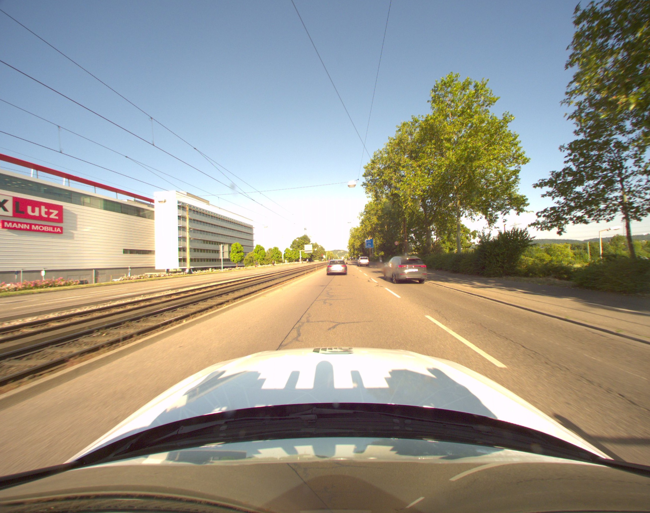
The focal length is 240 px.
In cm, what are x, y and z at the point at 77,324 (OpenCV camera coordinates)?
(-758, 207, 730)

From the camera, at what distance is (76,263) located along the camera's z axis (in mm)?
64344

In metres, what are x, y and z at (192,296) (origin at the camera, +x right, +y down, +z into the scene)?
(-7.14, 2.12, 12.72)

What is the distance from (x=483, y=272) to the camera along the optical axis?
54.7ft

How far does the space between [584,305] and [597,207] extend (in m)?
5.74

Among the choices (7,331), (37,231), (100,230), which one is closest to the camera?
(7,331)

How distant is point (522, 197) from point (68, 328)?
87.6 feet

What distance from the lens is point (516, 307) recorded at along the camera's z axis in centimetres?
759

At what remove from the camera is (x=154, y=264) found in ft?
256

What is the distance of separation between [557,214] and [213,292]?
16.7 metres

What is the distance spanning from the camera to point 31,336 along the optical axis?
5724 mm

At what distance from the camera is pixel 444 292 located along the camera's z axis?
10863 mm

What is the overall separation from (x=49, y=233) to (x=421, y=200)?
84.4m

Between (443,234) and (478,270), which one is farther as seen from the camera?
(443,234)

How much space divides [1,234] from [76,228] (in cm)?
1404

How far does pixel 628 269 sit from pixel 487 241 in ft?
28.2

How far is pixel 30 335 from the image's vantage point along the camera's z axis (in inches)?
230

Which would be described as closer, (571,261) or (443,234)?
(571,261)

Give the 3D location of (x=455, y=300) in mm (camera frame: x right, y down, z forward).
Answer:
(4572, 1614, 8812)

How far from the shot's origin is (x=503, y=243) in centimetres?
1604

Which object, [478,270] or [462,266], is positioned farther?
[462,266]

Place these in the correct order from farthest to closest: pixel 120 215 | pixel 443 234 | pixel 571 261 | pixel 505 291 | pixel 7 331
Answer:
pixel 120 215 → pixel 443 234 → pixel 571 261 → pixel 505 291 → pixel 7 331

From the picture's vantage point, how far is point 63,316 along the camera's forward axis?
8.27 m
